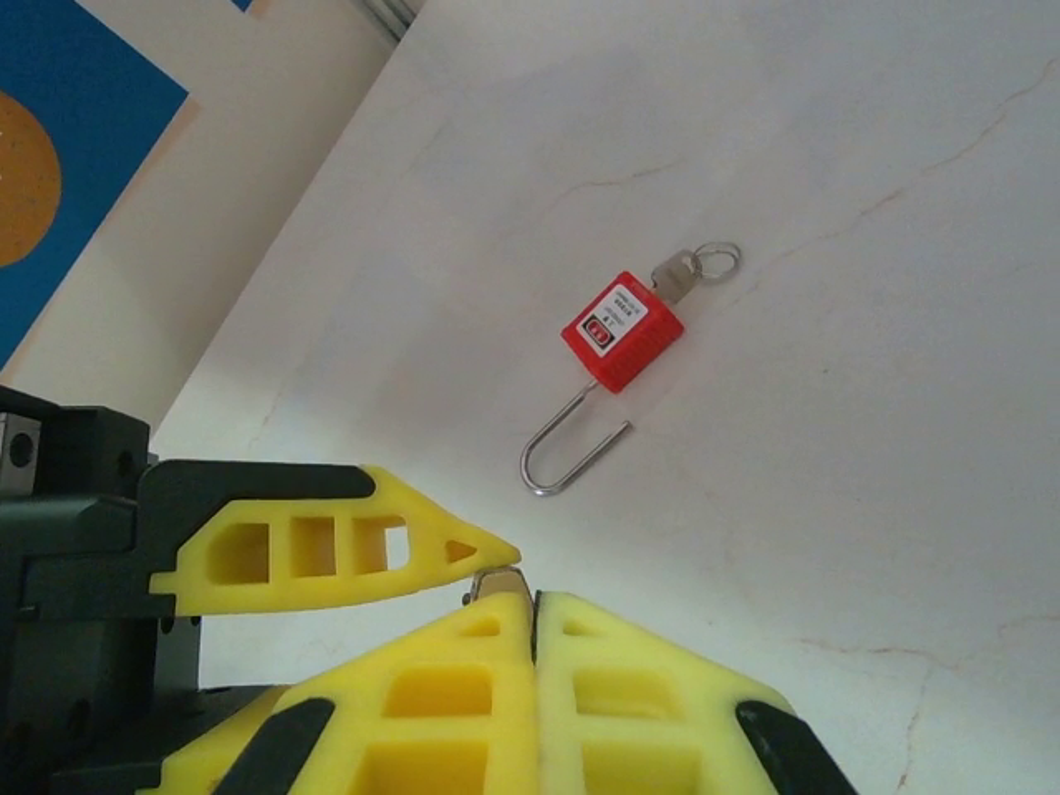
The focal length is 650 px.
Can I get the width of the white label? Reply in plain English.

Looks like 1.1 in.

Need depth of the white label from the camera. Reply in plain English.

It's about 11.9 in away.

